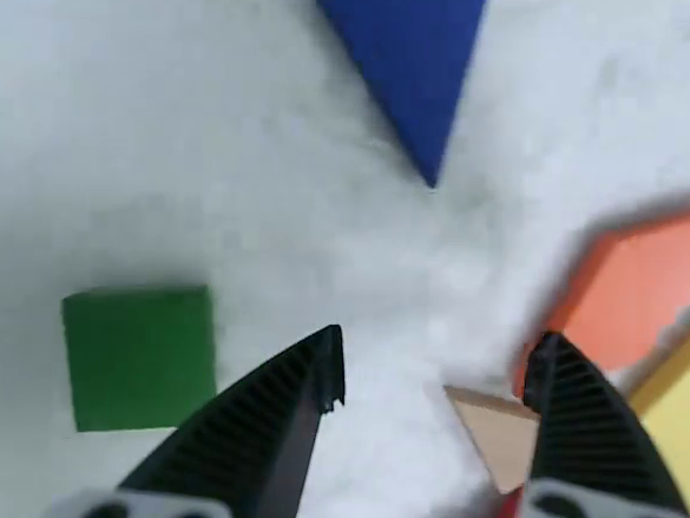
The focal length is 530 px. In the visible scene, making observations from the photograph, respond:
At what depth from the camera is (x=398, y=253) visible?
0.138 m

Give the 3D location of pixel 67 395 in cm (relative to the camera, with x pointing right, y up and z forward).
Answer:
(-7.2, -3.5, 14.1)

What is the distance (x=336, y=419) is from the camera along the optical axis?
0.146m

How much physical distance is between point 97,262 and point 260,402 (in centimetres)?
6.3

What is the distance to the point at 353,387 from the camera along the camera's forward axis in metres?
0.144

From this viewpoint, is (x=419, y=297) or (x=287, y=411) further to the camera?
(x=419, y=297)

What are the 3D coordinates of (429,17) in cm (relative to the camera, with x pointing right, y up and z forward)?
(1.9, 5.5, 12.2)

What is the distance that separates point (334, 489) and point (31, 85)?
12.7 centimetres

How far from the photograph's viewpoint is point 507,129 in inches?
5.29

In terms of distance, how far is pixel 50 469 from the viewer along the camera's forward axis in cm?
14.4

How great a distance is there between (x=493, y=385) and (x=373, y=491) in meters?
0.045

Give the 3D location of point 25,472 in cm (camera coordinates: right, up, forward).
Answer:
(-8.5, -5.7, 14.4)

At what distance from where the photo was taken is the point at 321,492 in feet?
0.487

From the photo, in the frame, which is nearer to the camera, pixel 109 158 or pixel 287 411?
pixel 287 411

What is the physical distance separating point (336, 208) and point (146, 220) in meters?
0.047

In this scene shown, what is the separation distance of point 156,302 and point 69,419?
0.140 ft

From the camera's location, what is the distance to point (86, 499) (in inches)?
2.98

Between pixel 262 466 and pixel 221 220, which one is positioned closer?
pixel 262 466

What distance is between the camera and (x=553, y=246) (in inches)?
5.53

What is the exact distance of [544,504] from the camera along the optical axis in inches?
2.86

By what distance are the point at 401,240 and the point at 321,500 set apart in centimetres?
7.7
